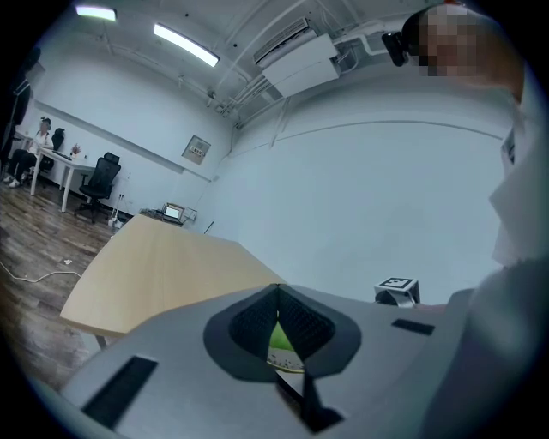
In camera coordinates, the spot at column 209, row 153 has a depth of 264.0cm.
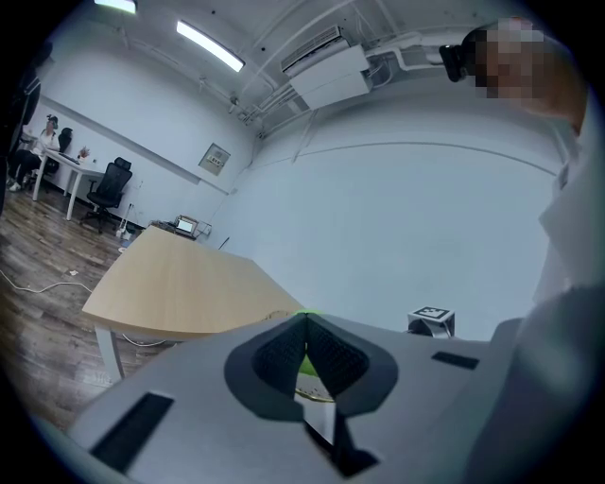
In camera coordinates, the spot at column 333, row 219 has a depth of 102.7cm.
